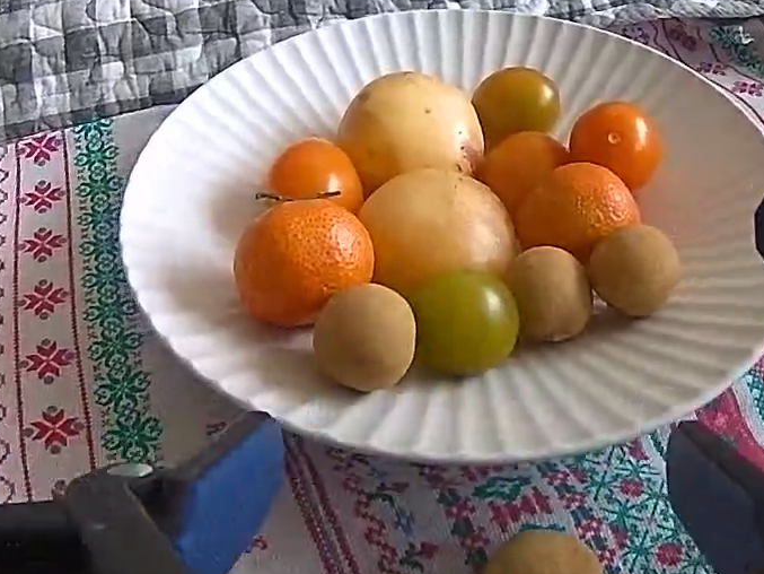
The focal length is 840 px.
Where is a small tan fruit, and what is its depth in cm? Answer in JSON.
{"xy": [634, 268], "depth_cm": 23.0}
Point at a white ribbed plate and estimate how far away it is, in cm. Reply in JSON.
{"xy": [622, 381], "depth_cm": 21.2}
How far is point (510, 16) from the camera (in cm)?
33.6
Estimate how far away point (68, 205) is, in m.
0.295
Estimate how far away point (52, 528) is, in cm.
8.8
